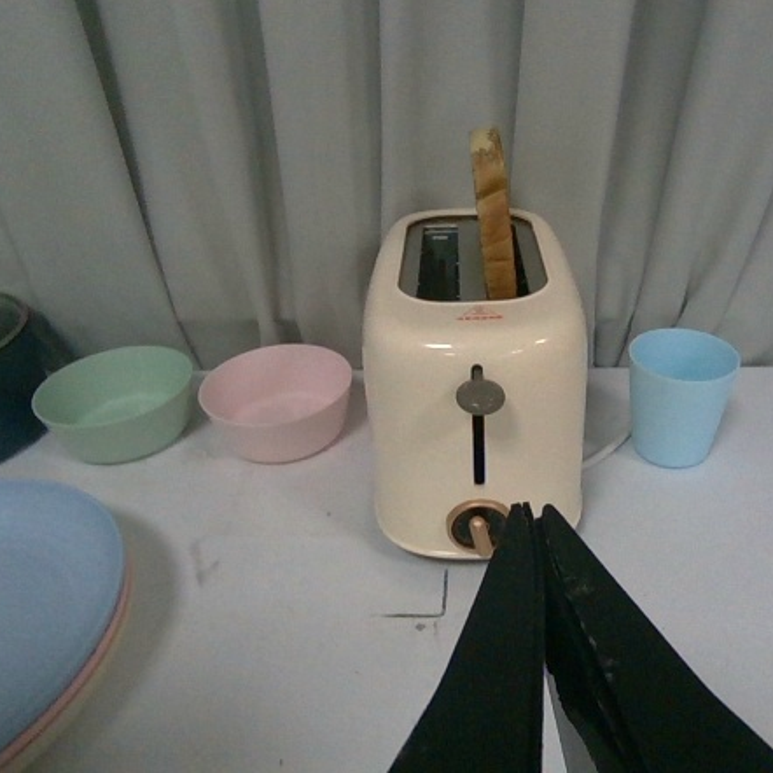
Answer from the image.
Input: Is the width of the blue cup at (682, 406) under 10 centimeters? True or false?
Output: true
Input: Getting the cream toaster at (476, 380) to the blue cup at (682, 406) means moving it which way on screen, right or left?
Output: right
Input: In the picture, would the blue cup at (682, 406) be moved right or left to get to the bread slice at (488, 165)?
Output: left
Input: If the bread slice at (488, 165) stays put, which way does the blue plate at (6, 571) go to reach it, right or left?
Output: right
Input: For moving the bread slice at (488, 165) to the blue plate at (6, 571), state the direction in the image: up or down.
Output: down
